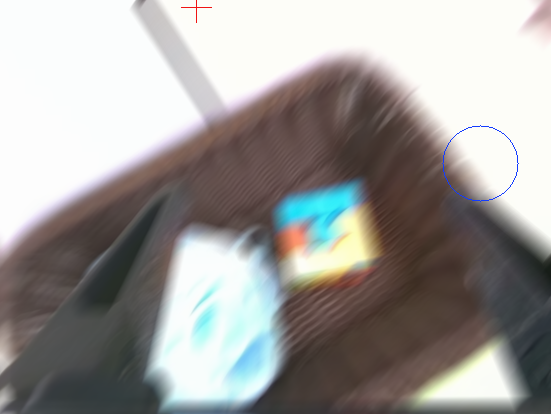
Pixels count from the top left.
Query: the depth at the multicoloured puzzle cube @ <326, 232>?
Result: 24.6 cm, roughly.
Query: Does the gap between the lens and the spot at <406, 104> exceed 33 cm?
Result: nope
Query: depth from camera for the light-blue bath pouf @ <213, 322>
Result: Estimated at 20.9 cm.
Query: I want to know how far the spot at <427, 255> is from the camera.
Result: 27.8 cm, roughly.
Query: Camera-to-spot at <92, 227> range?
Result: 26.6 cm from the camera.
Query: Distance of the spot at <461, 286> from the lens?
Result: I'd say 23.4 cm.
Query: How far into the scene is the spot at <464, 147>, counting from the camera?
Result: 33.0 cm from the camera.
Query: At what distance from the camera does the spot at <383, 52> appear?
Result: It's 37.4 cm away.
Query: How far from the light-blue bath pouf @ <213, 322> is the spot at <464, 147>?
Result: Around 26.7 cm, point to point.
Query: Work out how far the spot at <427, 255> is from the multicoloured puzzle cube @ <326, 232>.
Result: They're about 9.0 cm apart.
